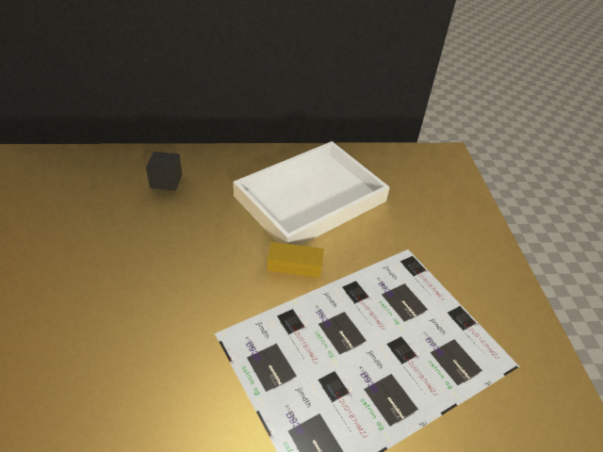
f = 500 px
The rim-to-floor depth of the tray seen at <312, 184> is 2.3 cm.
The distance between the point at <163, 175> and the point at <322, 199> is 24.3 cm.
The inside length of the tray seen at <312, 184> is 18.0 cm.
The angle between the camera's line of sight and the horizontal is 45 degrees.
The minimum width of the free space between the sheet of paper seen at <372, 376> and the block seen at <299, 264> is 1.4 cm.
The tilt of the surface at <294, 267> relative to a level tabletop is 89 degrees.
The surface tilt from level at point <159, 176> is 90 degrees.
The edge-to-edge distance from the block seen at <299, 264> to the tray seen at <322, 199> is 0.5 cm.
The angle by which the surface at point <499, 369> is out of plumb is 90 degrees.
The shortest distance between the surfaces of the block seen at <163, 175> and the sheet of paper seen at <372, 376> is 26.3 cm.
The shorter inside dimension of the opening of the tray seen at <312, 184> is 12.7 cm.
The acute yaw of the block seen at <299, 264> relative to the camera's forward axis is 87 degrees.
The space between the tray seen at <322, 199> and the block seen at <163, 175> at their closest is 9.0 cm.
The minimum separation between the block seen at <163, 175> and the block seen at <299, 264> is 19.3 cm.
